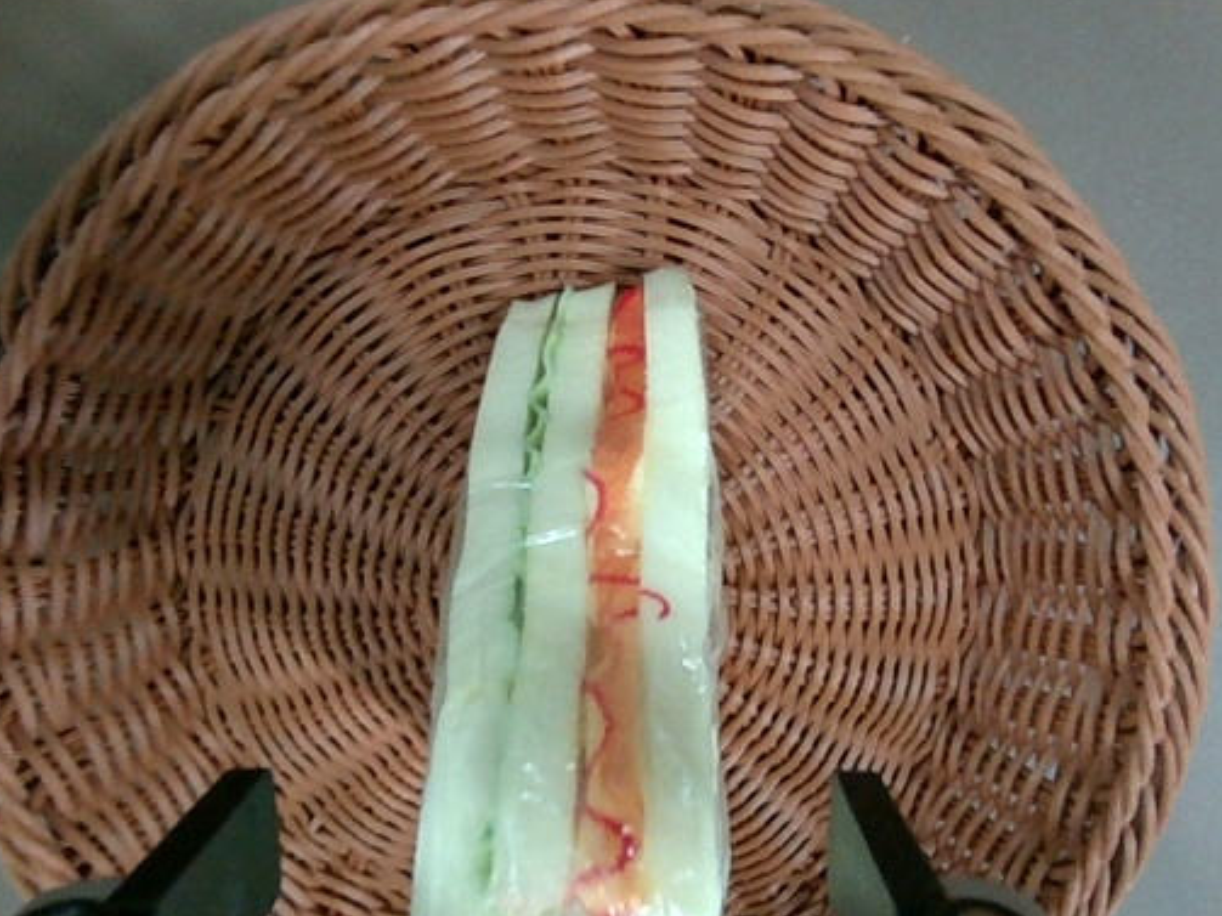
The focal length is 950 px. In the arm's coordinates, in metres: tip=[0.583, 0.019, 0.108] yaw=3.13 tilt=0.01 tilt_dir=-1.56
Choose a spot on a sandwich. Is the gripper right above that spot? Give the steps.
Sandwich: pixel (576, 691)
Spot straight below the gripper: (560, 785)
Offset right in the image ≈ 0.003 m
Offset up in the image ≈ 0.015 m
Image right, in the arm's axes = (cos(yaw), sin(yaw)) = (cos(3.13), sin(3.13)) = (-1.000, 0.012)
Image up, in the arm's axes = (-sin(yaw), cos(yaw)) = (-0.012, -1.000)
Move = offset right * image right + offset up * image up = 0.003 * (-1.000, 0.012) + 0.015 * (-0.012, -1.000) = (-0.003, -0.015) m
Target = tip + move = (0.583, 0.019) + (-0.003, -0.015) = (0.580, 0.004) m
Distance to move = sqrt((-0.003)^2 + (-0.015)^2) = 0.015 m
Lined up (within 0.02 m)? 0.015 < 0.02, so yes
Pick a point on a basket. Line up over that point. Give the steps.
Basket: pixel (989, 375)
Spot straight below the gripper: (560, 785)
Offset right in the image ≈ 0.100 m
Offset up in the image ≈ 0.066 m
Image right, in the arm's axes = (cos(yaw), sin(yaw)) = (cos(3.13), sin(3.13)) = (-1.000, 0.012)
Image up, in the arm's axes = (-sin(yaw), cos(yaw)) = (-0.012, -1.000)
Move = offset right * image right + offset up * image up = 0.100 * (-1.000, 0.012) + 0.066 * (-0.012, -1.000) = (-0.101, -0.065) m
Target = tip + move = (0.583, 0.019) + (-0.101, -0.065) = (0.482, -0.046) m
Distance to move = sqrt((-0.101)^2 + (-0.065)^2) = 0.120 m
Lined up already (within 0.02 m)? 0.120 >= 0.02, so no
